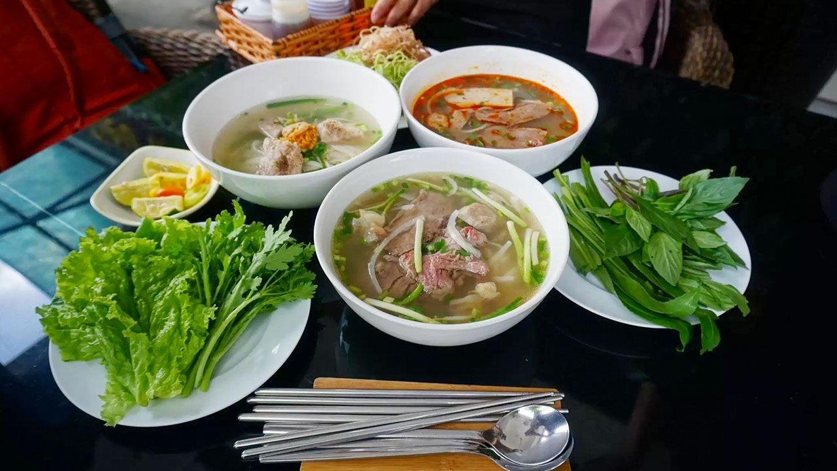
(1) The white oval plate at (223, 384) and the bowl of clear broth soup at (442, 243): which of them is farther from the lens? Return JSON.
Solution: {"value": "bowl of clear broth soup"}
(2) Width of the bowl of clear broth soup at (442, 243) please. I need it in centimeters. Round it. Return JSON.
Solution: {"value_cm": 21}
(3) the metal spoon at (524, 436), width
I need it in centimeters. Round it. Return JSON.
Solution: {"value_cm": 4}
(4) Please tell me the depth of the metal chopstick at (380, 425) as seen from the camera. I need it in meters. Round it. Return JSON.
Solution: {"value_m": 0.36}
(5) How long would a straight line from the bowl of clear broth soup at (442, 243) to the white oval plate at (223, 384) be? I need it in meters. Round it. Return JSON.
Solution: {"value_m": 0.20}
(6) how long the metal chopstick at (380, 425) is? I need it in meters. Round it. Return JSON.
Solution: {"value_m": 0.21}
